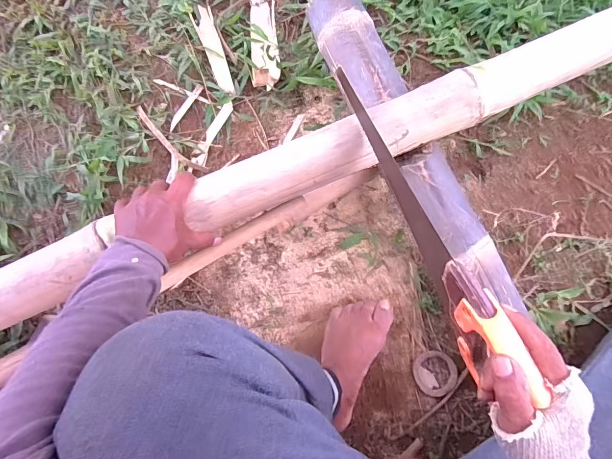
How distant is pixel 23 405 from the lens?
25.2cm

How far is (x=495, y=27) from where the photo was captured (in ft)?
2.52

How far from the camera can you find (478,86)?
0.53 metres

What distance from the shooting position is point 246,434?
0.847 ft

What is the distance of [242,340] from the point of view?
32.8 cm

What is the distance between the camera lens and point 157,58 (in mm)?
734

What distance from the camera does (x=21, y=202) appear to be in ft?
2.14

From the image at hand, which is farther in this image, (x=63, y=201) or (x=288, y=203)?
(x=63, y=201)

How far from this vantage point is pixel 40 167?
676mm

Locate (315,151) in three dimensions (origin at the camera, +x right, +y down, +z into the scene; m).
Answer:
(0.013, -0.107, 0.498)

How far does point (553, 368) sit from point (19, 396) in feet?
1.40

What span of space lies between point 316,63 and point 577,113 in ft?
1.75

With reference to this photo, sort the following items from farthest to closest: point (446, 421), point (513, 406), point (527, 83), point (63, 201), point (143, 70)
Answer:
1. point (143, 70)
2. point (63, 201)
3. point (446, 421)
4. point (527, 83)
5. point (513, 406)

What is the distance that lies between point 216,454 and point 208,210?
31.5 cm

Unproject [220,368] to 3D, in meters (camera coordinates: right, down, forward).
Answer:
(-0.062, 0.099, 0.264)

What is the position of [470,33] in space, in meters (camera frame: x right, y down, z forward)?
(0.353, -0.423, 0.783)

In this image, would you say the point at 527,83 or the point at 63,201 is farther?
the point at 63,201

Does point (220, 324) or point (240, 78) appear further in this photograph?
point (240, 78)

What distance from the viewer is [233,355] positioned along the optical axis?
0.937 feet

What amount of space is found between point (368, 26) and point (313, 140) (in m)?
0.25

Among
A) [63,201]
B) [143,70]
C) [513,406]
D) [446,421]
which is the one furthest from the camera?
[143,70]

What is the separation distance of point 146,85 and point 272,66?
10.18 inches

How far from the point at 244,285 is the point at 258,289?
0.083ft
